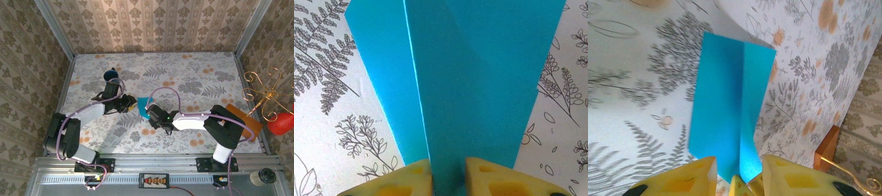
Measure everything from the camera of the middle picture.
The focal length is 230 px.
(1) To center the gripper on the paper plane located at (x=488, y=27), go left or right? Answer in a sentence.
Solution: In this image, the paper plane located at (x=488, y=27) sits on the gripper's right.
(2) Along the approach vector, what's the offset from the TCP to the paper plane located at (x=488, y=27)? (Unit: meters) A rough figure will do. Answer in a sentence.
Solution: The forward offset of the paper plane located at (x=488, y=27) from the gripper's fingertips along the approach axis is 0.04 meters.
